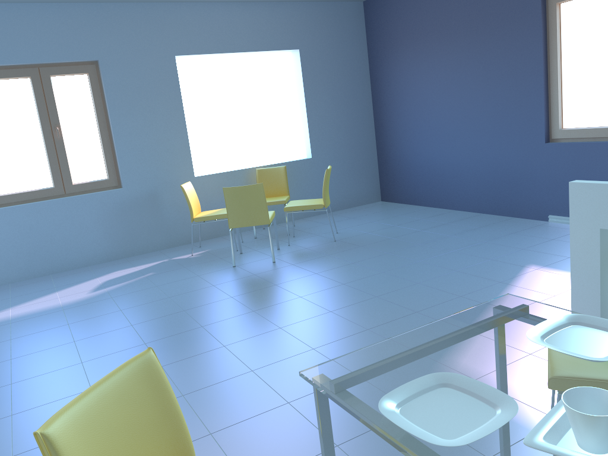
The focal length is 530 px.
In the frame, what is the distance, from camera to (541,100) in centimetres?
463

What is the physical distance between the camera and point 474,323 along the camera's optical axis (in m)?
1.41

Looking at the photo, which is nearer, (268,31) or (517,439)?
(517,439)

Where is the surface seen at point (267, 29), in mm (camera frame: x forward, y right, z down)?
(5914, -410, -2224)

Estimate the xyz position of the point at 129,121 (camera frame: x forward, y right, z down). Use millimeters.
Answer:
(5311, -1764, -1075)

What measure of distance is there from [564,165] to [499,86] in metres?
0.99

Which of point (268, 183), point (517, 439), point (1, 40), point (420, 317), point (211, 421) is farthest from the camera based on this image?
point (268, 183)

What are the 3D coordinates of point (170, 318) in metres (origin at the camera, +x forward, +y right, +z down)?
(3.49, -0.89, 0.60)

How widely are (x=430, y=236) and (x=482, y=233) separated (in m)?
0.45

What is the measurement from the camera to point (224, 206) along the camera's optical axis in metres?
5.91

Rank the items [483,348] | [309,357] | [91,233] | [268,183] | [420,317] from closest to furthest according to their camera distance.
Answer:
[483,348], [309,357], [420,317], [91,233], [268,183]

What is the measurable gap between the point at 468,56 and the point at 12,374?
4.71 metres

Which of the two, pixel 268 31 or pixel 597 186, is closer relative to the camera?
pixel 597 186

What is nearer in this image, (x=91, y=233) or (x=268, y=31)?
(x=91, y=233)

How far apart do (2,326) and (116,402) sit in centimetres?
320

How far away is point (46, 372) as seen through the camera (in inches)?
113

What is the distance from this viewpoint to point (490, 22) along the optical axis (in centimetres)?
493

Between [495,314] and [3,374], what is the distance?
8.86 feet

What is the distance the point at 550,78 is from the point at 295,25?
2.89 meters

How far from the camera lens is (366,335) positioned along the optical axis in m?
2.84

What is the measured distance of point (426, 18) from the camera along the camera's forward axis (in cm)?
562

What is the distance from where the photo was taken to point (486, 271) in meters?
3.65

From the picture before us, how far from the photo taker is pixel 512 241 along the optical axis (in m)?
4.32
